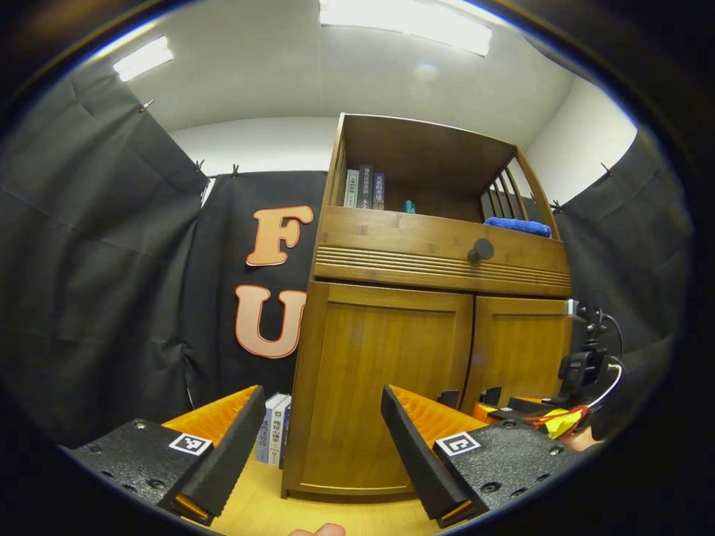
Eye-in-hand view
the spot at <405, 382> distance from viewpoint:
33.3 cm
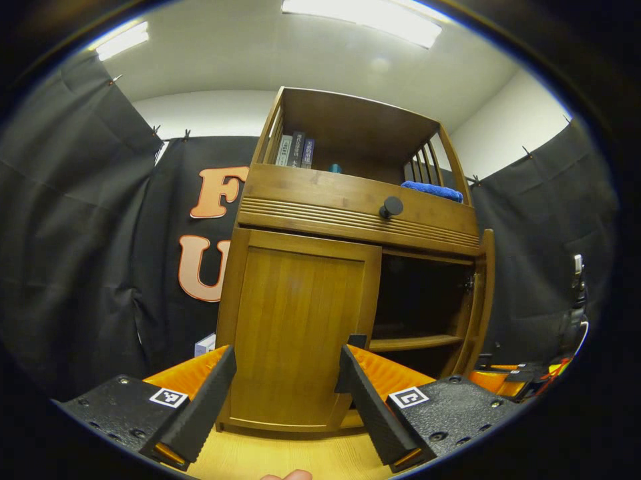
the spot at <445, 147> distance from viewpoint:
60.6 cm
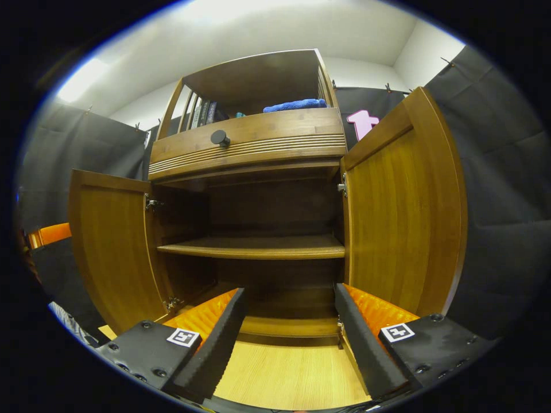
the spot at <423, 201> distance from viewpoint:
11.9 cm
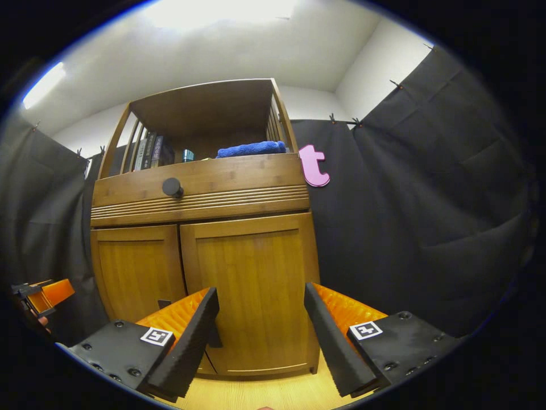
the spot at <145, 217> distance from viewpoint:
31.6 cm
